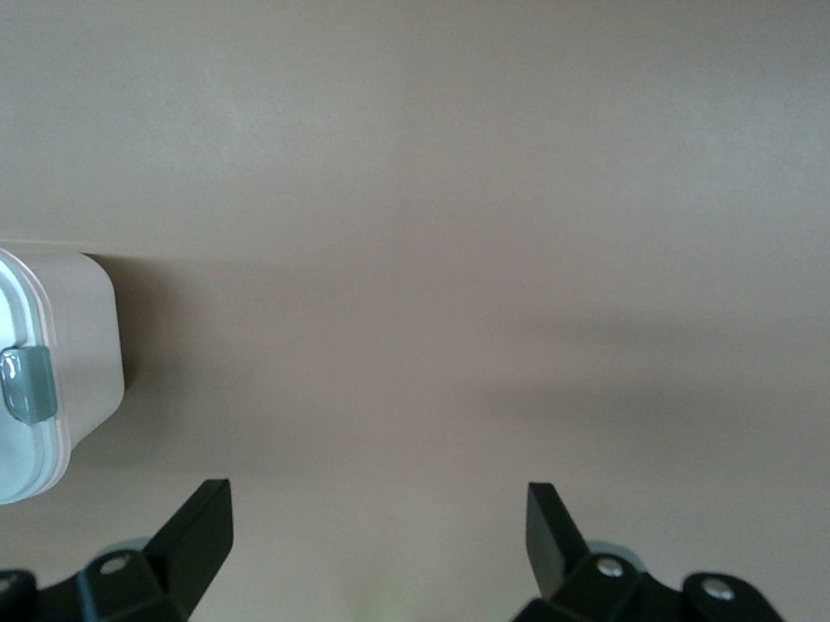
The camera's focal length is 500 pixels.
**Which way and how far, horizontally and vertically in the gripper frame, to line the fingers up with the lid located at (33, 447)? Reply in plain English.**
The gripper should go 12.5 in left and 3.4 in down.

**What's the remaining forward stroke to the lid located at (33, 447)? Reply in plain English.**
About 10.2 in.

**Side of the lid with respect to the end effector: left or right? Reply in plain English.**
I'm going with left.

